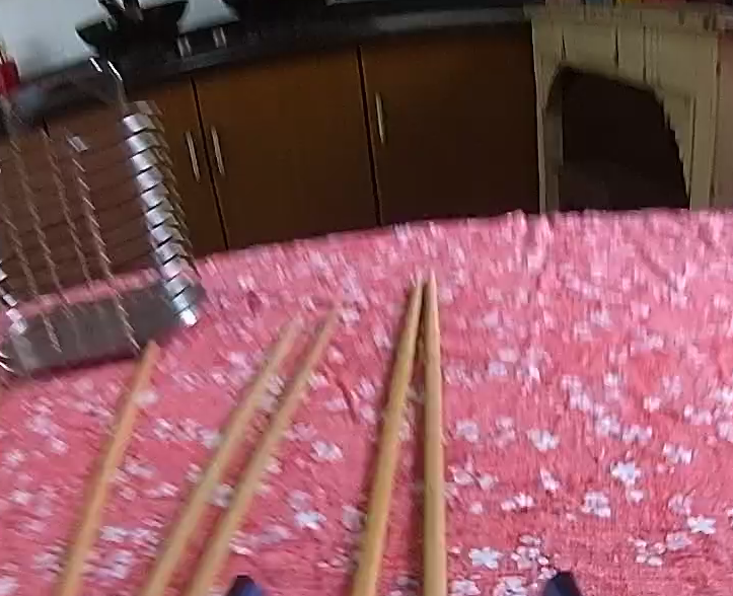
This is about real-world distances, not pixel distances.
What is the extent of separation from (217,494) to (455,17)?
1432 millimetres

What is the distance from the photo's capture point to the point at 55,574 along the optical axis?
7.75 inches

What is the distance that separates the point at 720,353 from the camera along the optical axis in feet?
0.918

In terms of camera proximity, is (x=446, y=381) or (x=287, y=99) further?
(x=287, y=99)

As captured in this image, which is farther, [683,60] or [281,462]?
[683,60]

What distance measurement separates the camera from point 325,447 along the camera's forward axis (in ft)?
0.811

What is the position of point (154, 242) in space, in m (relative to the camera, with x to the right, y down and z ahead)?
(-0.118, -0.034, 0.336)

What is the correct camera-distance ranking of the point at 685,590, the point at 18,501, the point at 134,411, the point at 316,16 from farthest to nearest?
the point at 316,16 → the point at 134,411 → the point at 18,501 → the point at 685,590

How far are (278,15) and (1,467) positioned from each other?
4.829 ft

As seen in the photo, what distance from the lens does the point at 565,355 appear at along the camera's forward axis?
291mm

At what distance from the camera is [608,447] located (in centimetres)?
22.6

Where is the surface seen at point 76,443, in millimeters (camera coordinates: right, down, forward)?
(-141, 64, 273)

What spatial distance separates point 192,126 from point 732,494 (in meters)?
1.358

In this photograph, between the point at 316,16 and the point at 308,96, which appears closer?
the point at 308,96

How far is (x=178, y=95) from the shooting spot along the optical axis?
4.323ft

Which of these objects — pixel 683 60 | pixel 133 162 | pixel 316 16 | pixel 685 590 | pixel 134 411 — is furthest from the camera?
pixel 316 16

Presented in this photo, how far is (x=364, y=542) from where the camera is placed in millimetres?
194

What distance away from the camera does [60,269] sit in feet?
1.056

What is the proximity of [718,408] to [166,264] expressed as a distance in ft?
0.963

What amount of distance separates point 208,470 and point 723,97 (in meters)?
0.706

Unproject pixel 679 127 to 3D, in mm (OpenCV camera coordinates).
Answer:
(408, -249, 744)

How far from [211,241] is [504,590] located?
4.550 feet

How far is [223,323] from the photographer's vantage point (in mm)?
361
